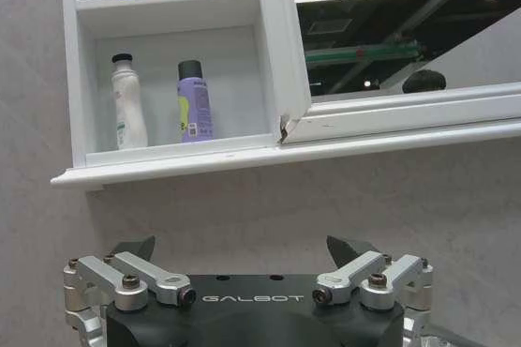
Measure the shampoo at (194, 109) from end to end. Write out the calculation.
Real size ≈ 12.0 cm
Edge pixels: (190, 60), (198, 141)
Apparent size = √((198 - 190)² + (141 - 60)²) = 81 px
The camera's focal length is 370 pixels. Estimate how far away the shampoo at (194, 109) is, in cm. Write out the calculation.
Depth = focal length × real size / apparent size = 370 × 12.0 / 81 = 54.8 cm
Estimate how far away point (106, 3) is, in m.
0.519
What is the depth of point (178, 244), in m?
0.574
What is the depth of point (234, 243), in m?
0.577
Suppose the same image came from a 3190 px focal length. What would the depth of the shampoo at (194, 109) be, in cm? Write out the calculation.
Depth = focal length × real size / apparent size = 3190 × 12.0 / 81 = 472.6 cm
